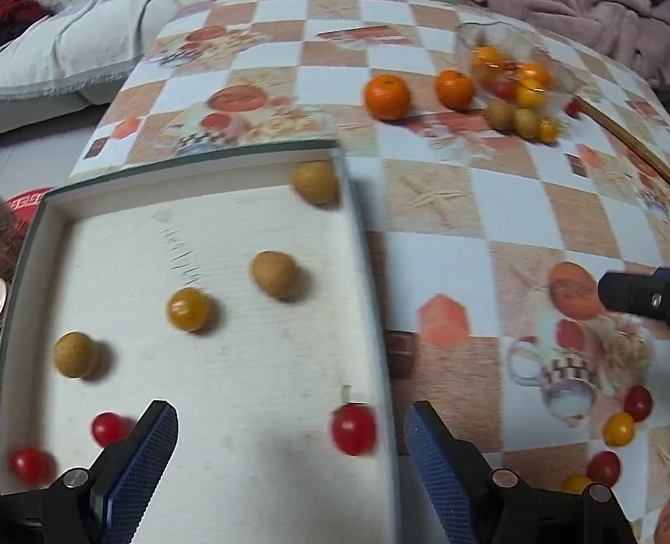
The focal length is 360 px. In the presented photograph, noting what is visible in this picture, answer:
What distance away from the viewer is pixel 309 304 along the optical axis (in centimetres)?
19.0

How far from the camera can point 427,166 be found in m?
0.245

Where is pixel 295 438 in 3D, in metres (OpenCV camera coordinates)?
(-0.018, 0.078, 0.156)

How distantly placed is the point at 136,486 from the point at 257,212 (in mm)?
175

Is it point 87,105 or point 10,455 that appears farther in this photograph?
point 87,105

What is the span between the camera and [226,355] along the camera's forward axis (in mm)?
173

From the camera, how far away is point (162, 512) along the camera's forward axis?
0.133 m

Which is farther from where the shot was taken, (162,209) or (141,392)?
(162,209)

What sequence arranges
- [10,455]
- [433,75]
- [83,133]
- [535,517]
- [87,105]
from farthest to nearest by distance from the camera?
[83,133], [87,105], [433,75], [10,455], [535,517]

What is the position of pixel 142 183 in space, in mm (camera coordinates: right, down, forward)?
(-123, -61, 206)

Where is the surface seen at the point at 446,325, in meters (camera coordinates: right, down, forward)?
(0.062, 0.028, 0.190)

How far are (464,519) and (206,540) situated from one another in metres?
0.134

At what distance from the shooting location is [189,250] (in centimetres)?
20.2

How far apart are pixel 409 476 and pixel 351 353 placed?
0.230 feet

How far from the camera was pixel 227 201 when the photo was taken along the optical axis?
22.1 cm

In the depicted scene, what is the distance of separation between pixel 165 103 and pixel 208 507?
32.2cm

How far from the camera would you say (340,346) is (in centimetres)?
18.0

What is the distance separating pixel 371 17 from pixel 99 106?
133.5 cm

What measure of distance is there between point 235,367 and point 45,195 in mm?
184

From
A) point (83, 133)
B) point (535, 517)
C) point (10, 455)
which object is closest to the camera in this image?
point (535, 517)

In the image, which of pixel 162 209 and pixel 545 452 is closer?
pixel 545 452

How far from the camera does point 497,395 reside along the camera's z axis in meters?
0.173

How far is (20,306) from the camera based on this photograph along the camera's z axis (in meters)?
0.156
